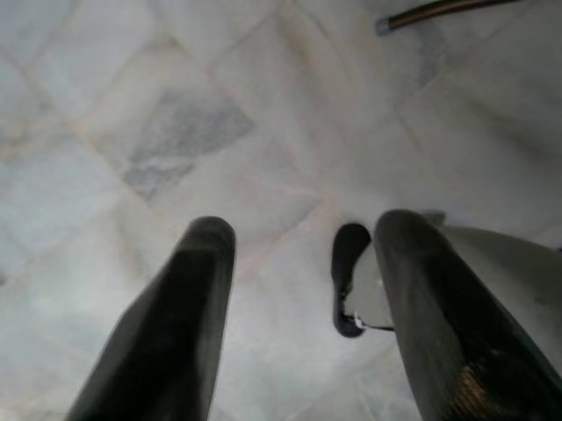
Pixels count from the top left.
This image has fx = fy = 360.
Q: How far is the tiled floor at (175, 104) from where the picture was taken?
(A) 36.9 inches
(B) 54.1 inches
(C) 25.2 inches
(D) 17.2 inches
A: C
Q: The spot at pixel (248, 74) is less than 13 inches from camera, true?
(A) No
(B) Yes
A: A
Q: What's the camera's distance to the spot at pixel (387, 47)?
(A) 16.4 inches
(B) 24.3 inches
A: B
